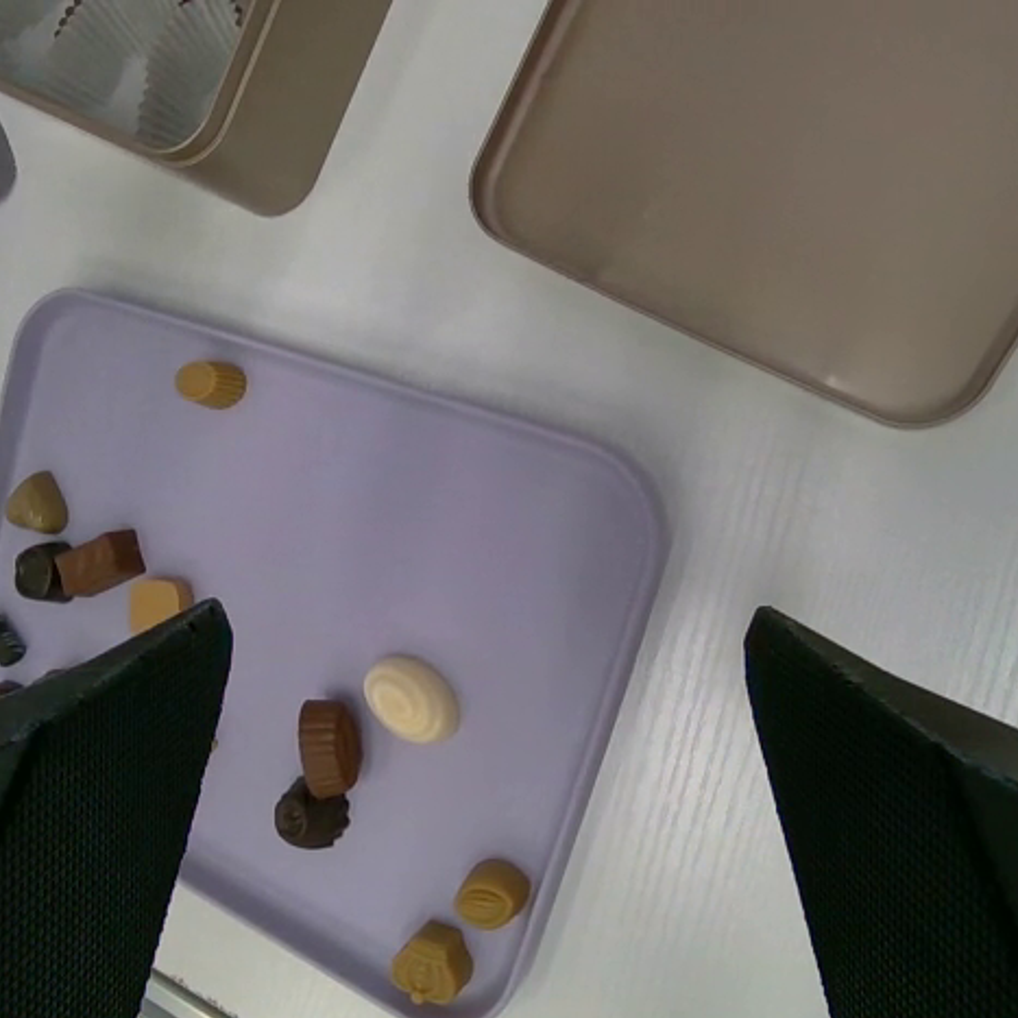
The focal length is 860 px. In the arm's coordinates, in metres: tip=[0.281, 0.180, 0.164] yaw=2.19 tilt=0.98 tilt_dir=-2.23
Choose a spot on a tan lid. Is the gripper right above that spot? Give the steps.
Tan lid: pixel (868, 175)
Where the gripper would land: (663, 597)
Error right in the picture ≈ 0.066 m
Error up in the picture ≈ 0.132 m
Picture right, in the arm's axes = (cos(yaw), sin(yaw)) = (cos(2.19), sin(2.19)) = (-0.580, 0.814)
Picture up, in the arm's axes = (-sin(yaw), cos(yaw)) = (-0.814, -0.580)
Move = error right × picture right + error up × picture up = 0.066 × (-0.580, 0.814) + 0.132 × (-0.814, -0.580) = (-0.146, -0.023) m
New position = tip + move = (0.281, 0.180) + (-0.146, -0.023) = (0.135, 0.157) m
Distance to move = √((-0.146)² + (-0.023)²) = 0.148 m
Lined up (within 0.02 m)? 0.148 ≥ 0.02, so no
